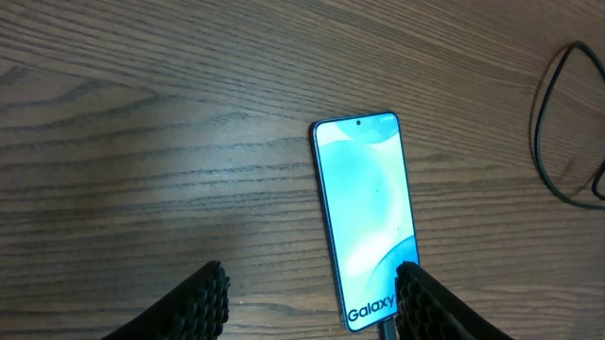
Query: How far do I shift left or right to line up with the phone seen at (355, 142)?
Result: right: 40 millimeters
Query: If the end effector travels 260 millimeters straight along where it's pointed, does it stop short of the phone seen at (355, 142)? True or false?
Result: false
